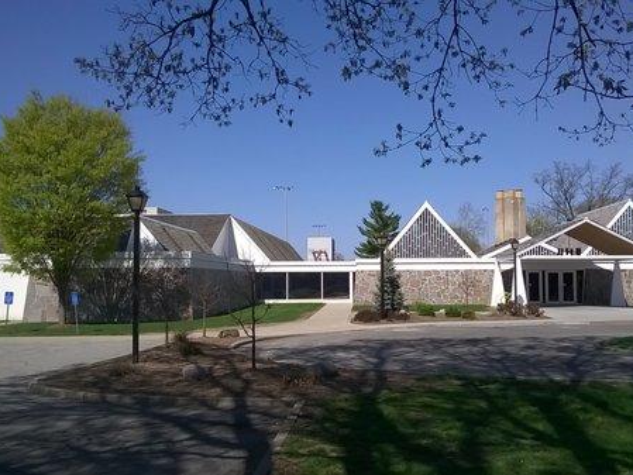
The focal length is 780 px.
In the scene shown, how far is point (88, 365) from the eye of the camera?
53.5 feet

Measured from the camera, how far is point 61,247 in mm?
33035

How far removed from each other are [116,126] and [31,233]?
5.70 metres

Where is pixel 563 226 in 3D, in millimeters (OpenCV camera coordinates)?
(14824, -676, 46294)

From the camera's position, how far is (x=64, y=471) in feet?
24.4

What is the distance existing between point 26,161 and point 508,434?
93.4 ft

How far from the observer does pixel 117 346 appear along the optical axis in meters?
23.3

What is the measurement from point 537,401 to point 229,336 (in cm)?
1520

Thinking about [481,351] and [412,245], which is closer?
[481,351]

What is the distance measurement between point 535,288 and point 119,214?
2854 cm

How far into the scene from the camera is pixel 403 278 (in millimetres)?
46376

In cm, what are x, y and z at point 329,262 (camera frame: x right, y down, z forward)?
(94, 186, 5723)

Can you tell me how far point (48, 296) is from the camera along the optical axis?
1523 inches

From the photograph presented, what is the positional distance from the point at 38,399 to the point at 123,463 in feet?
17.3

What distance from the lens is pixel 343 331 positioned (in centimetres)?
2795

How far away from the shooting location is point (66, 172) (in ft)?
106

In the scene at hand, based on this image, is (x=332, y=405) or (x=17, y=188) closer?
(x=332, y=405)

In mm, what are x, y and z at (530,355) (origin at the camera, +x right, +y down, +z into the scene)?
(4573, 2529, 16469)

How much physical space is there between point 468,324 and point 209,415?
21.3 m

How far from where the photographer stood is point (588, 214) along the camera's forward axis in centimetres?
5380

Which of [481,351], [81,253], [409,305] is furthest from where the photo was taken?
[409,305]

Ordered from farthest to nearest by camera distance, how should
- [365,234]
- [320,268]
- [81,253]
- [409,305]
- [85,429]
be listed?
[365,234] → [320,268] → [409,305] → [81,253] → [85,429]
